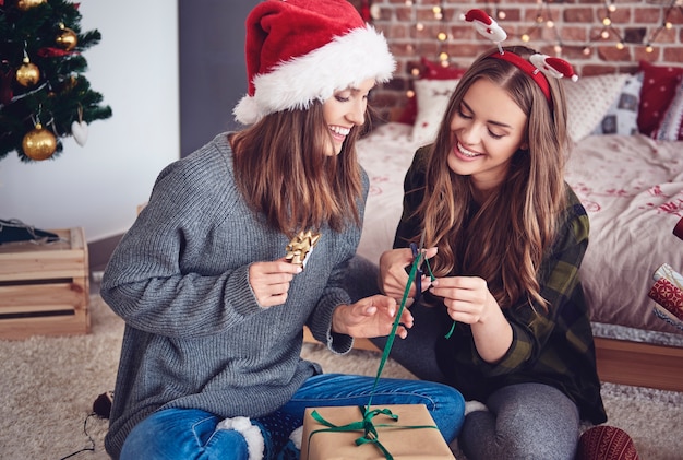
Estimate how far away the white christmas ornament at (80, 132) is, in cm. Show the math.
Edges: (81, 120), (81, 146)
Actual size ~ 8.1 cm
Size in pixels = 146 - 120 = 26 px
Focal length ~ 710 px
Distance from the camera = focal length * actual size / size in pixels = 710 * 8.1 / 26 = 221.2 cm
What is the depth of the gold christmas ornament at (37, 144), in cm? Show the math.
Edges: (39, 124), (39, 161)
Actual size ~ 11.0 cm
Size in pixels = 161 - 124 = 37 px
Distance from the camera = focal length * actual size / size in pixels = 710 * 11.0 / 37 = 211.1 cm
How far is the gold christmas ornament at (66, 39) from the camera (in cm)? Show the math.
Edges: (66, 27), (66, 51)
Actual size ~ 7.0 cm
Size in pixels = 51 - 27 = 24 px
Distance from the camera = focal length * actual size / size in pixels = 710 * 7.0 / 24 = 207.1 cm
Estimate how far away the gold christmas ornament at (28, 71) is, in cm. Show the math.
Edges: (35, 64), (20, 85)
Actual size ~ 7.2 cm
Size in pixels = sqrt((35 - 20)**2 + (85 - 64)**2) = 26 px
Distance from the camera = focal length * actual size / size in pixels = 710 * 7.2 / 26 = 196.6 cm
